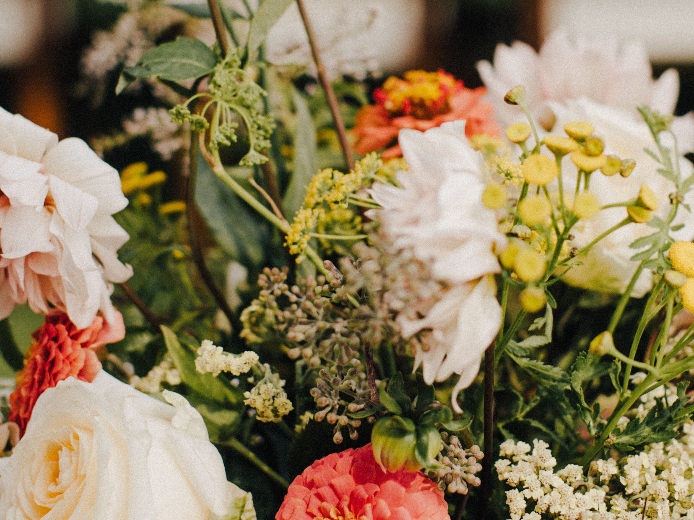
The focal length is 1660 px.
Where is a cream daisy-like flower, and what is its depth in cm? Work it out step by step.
Location: (447, 250)
Edges: (431, 129), (460, 390)
Size in pixels = √((460 - 431)² + (390 - 129)²) = 263 px
True size ≈ 8.5 cm
Distance = focal length × true size / size in pixels = 1660 × 8.5 / 263 = 53.7 cm
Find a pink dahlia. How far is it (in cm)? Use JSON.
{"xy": [15, 210], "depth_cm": 55.0}
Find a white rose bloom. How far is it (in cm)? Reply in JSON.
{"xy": [122, 509], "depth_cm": 53.9}
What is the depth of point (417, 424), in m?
0.567
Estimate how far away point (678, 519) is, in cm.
58.2
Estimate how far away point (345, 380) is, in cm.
56.2
